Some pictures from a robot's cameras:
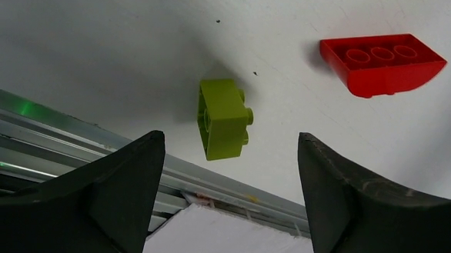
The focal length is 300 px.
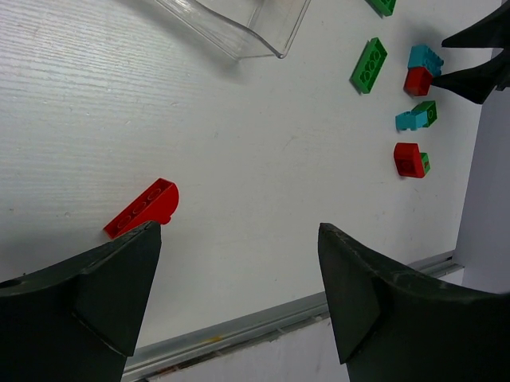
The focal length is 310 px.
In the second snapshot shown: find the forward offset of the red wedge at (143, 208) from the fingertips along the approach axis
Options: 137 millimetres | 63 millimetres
63 millimetres
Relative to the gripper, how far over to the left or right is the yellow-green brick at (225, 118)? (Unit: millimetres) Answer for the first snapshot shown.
left 2 millimetres
